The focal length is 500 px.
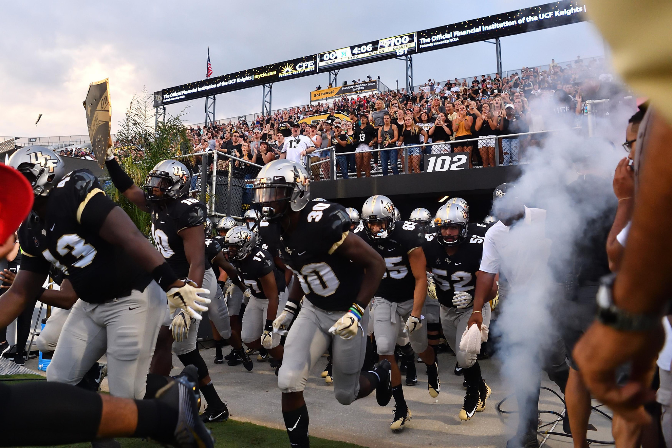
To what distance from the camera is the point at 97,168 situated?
12695mm

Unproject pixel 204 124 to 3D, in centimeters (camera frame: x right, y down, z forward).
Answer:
(-803, -607, 3061)

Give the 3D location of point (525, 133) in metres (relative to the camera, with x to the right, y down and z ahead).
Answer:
(3.64, -1.73, 9.64)

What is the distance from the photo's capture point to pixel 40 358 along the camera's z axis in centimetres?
716

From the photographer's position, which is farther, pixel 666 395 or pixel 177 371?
pixel 177 371

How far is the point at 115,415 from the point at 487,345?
6599 millimetres

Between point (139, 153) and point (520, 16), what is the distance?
624 inches

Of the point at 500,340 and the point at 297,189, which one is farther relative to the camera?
the point at 500,340

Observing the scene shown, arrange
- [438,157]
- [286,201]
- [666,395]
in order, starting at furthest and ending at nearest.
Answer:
[438,157] > [286,201] > [666,395]

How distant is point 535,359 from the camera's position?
403cm

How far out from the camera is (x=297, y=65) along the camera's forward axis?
27719 millimetres

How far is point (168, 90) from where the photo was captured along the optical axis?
109ft

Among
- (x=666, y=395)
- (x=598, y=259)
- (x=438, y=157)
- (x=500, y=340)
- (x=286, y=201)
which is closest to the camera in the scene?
(x=666, y=395)

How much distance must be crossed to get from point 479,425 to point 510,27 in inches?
745

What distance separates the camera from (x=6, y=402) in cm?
176

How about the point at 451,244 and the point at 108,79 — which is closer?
the point at 108,79

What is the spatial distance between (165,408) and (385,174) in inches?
404

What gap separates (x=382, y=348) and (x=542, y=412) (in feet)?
5.01

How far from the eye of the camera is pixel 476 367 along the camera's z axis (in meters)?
4.86

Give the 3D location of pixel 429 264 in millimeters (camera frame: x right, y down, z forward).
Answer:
(1050, 456, 5645)

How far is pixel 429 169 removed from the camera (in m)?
11.6

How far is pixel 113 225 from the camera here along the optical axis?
299 centimetres

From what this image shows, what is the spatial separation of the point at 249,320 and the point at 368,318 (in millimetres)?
3040
